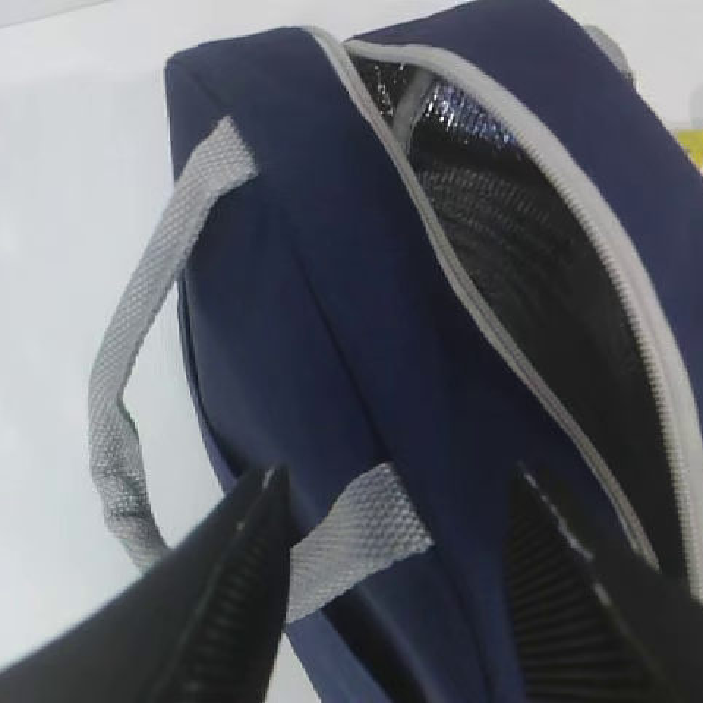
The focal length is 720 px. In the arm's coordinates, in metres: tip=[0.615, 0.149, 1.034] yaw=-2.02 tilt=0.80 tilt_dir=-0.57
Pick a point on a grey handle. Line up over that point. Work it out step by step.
Grey handle: pixel (355, 533)
Going straight down, the gripper lands at: (377, 564)
Error right in the image ~ -0.004 m
Error up in the image ~ 0.007 m
Image right, in the arm's axes = (cos(yaw), sin(yaw)) = (cos(-2.02), sin(-2.02)) = (-0.434, -0.901)
Image up, in the arm's axes = (-sin(yaw), cos(yaw)) = (0.901, -0.434)
Move = error right * image right + error up * image up = -0.004 * (-0.434, -0.901) + 0.007 * (0.901, -0.434) = (0.008, 0.001) m
New position = tip + move = (0.615, 0.149) + (0.008, 0.001) = (0.623, 0.150) m
Length of the move = sqrt(0.008**2 + 0.001**2) = 0.008 m
Lined up to begin with (within 0.02 m)? 0.008 < 0.02, so yes
